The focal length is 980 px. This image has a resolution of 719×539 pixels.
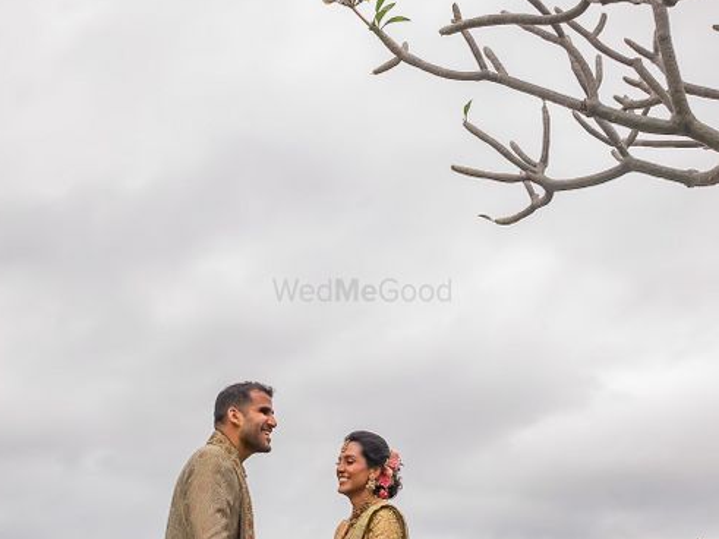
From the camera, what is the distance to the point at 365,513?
3.97m

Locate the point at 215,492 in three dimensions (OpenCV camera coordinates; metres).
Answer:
(-0.50, 0.78, 3.41)

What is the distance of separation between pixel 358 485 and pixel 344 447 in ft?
0.58

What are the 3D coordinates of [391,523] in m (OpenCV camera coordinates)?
(0.13, 1.02, 3.90)

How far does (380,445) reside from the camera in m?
4.20

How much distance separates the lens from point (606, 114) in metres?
3.01

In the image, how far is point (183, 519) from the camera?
11.5ft

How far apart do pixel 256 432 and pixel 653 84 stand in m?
1.88

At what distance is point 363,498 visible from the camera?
4.12 m

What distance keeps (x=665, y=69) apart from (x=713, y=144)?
28 cm

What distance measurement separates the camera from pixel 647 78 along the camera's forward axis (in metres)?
3.28

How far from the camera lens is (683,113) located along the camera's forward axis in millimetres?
2746

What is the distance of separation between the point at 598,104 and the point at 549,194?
0.52 m

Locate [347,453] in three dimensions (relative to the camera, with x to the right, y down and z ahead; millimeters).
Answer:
(-50, 783, 4152)

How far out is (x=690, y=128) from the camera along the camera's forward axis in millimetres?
2790

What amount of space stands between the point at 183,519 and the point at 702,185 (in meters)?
2.16

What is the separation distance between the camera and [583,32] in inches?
143
